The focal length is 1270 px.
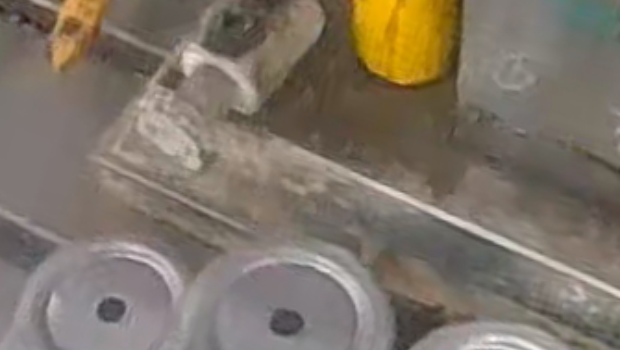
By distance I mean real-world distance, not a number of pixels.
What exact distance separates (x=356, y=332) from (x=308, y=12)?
156 mm

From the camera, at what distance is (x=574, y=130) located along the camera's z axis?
0.548 m

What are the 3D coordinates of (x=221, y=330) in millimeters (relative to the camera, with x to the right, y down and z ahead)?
(-41, 72, 591)

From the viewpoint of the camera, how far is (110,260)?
70.2 cm

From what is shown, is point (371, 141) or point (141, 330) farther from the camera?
point (141, 330)

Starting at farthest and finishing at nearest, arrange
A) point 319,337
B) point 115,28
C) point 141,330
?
point 115,28, point 141,330, point 319,337

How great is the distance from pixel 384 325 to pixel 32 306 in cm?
20.4

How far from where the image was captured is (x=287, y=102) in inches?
25.03

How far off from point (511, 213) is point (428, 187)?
0.045 meters

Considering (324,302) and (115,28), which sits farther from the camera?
(115,28)

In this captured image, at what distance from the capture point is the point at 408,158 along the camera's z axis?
2.001ft

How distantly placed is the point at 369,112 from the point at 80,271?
191 millimetres

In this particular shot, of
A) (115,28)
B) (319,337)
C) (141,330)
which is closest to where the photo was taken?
(319,337)

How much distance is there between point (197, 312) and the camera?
59.7 cm

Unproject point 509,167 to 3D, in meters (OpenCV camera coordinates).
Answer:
(0.092, -0.003, 0.580)

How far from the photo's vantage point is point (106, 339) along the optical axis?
2.225 feet

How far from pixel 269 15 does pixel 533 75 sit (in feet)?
0.433

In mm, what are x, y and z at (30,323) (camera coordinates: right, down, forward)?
(-148, 79, 686)

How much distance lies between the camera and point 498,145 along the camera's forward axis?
0.582 meters

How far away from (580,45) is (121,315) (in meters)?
0.303

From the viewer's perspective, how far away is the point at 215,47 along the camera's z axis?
1.984ft

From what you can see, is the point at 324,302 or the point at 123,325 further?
the point at 123,325

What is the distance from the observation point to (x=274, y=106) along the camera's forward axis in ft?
2.081
